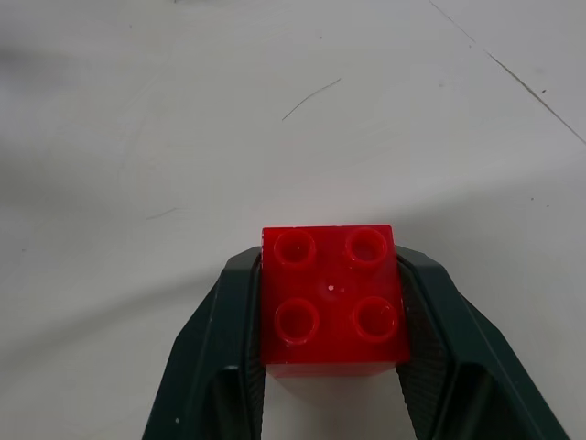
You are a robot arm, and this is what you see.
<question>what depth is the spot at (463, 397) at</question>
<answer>61 mm</answer>
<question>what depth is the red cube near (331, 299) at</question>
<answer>76 mm</answer>
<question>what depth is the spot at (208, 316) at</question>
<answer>65 mm</answer>
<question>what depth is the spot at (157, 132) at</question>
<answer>153 mm</answer>
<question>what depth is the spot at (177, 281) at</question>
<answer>119 mm</answer>
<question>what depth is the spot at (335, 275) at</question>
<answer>78 mm</answer>
